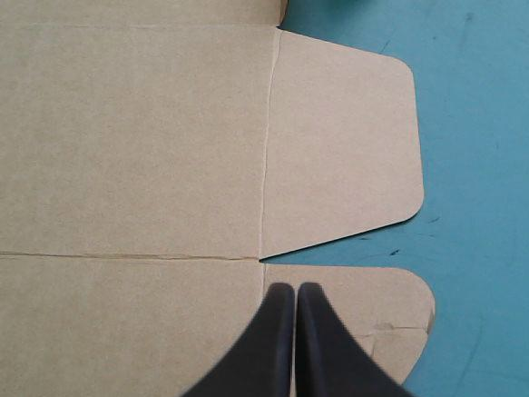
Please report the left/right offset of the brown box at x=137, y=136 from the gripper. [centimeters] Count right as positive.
-10.2
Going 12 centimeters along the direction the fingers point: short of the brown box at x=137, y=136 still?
yep
